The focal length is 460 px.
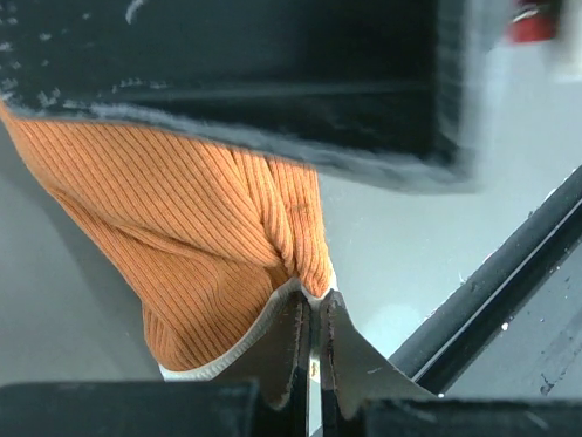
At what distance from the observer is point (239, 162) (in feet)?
0.403

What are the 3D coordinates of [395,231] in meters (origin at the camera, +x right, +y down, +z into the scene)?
(0.043, 0.005, 0.187)

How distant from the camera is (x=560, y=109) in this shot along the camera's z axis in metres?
0.235

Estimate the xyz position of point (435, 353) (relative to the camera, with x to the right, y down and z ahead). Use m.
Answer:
(0.073, 0.068, 0.225)

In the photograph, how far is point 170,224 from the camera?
0.118 metres

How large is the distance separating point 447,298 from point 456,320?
3.2cm

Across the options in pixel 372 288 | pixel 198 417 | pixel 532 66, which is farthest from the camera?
pixel 532 66

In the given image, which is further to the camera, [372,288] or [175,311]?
[372,288]

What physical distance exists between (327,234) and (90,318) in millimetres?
84

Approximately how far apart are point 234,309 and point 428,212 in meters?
0.103

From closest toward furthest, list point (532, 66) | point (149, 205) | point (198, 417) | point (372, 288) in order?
point (198, 417) → point (149, 205) → point (372, 288) → point (532, 66)

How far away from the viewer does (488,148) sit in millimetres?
210

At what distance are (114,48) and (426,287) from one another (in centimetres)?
16.8

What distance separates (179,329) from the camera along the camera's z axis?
0.413 ft

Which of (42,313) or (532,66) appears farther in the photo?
(532,66)

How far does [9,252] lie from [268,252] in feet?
0.221

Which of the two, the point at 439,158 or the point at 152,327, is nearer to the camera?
the point at 439,158

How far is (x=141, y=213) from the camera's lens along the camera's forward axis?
0.117 metres

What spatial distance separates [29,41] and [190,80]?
0.084 ft

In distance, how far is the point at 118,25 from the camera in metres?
0.064

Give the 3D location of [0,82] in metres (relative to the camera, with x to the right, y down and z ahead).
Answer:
(-0.046, -0.021, 0.075)

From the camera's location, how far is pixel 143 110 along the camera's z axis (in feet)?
0.226

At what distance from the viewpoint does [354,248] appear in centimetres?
17.7
